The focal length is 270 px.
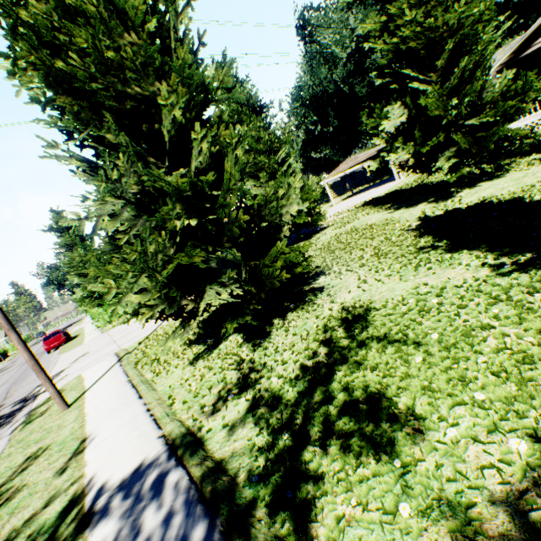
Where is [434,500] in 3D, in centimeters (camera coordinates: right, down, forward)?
(125, 176, 207)

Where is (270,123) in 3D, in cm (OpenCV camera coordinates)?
(-3, -901, 1662)

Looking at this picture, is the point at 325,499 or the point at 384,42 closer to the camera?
the point at 325,499

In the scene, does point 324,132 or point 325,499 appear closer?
point 325,499

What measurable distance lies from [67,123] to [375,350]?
677 cm

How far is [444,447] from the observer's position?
239 cm

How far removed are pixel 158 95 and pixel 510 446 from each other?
6.90 m

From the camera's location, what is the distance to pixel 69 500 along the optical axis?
3852mm

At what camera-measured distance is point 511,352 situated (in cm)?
290

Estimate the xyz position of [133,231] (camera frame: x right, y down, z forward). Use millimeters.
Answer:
(-2807, -808, 5562)

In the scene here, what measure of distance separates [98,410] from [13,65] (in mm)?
7091

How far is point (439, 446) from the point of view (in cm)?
241

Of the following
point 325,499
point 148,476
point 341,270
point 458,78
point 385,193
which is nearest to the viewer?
point 325,499

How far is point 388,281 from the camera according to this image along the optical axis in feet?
20.3

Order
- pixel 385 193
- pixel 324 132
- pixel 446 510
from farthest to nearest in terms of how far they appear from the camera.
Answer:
pixel 324 132 → pixel 385 193 → pixel 446 510

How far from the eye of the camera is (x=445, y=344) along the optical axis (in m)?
3.49

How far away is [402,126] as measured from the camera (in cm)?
1174

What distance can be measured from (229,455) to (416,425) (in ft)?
7.41

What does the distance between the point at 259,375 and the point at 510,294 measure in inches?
158

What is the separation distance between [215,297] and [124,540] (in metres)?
3.14

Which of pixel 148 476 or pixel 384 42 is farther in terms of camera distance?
pixel 384 42

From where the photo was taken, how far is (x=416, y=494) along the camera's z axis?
2.14 metres

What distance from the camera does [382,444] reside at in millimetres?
2641
